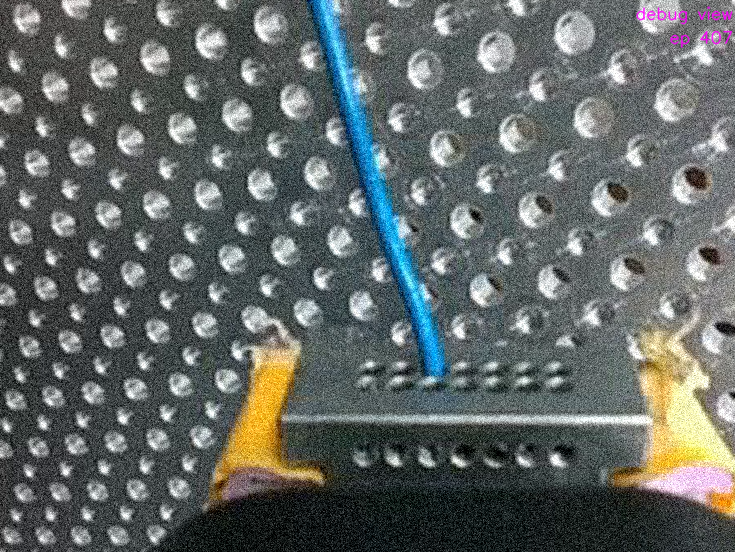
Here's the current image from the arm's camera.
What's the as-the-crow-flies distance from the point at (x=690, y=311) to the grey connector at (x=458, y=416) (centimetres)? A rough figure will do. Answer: 15cm
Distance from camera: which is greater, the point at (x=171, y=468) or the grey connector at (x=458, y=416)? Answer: the point at (x=171, y=468)
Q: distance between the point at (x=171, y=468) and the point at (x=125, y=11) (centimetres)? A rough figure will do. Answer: 16cm
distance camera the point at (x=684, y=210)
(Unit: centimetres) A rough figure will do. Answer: 23cm
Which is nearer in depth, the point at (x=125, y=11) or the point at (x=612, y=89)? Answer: the point at (x=612, y=89)
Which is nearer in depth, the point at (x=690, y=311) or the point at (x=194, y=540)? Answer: the point at (x=194, y=540)
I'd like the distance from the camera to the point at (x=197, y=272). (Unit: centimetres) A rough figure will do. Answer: 31cm
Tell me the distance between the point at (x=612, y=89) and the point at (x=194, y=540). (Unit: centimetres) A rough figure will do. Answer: 17cm
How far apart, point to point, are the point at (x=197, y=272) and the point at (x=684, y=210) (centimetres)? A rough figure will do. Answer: 15cm
